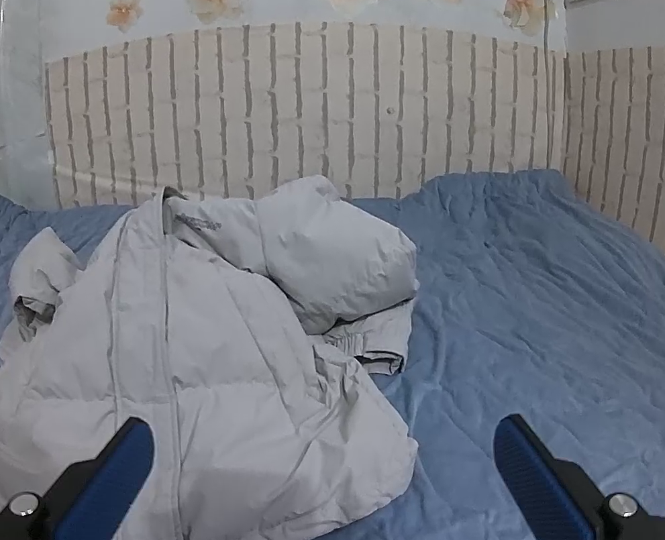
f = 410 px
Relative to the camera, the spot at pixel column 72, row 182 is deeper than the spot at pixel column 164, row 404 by 927 millimeters.
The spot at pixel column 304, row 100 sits 1272 millimeters from the camera.
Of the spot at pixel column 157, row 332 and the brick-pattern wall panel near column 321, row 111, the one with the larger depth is the brick-pattern wall panel near column 321, row 111.
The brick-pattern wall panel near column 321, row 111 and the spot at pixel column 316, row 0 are 393 millimeters apart.
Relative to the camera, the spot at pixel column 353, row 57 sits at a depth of 1233 millimeters.
